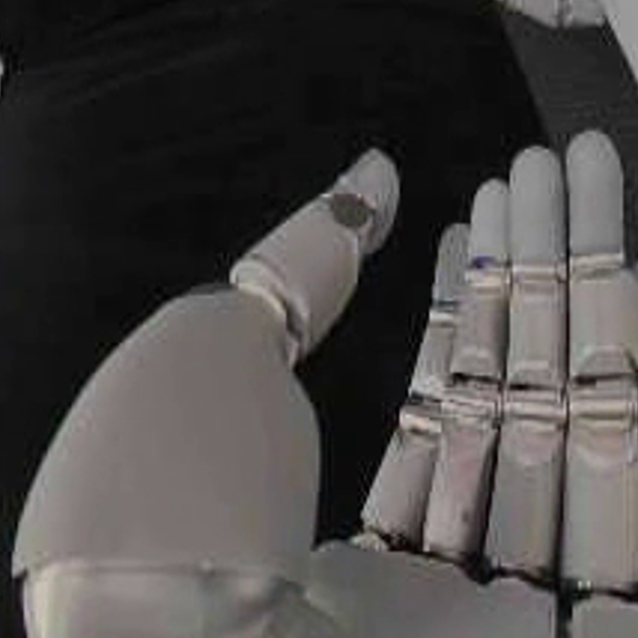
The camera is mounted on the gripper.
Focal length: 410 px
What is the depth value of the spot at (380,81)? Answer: 89.9 cm or so.
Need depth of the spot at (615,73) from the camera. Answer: Roughly 23.9 cm from the viewpoint.
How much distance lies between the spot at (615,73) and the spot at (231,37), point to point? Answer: 112.9 cm
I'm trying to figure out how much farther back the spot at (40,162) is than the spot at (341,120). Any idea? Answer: By about 24.1 cm.
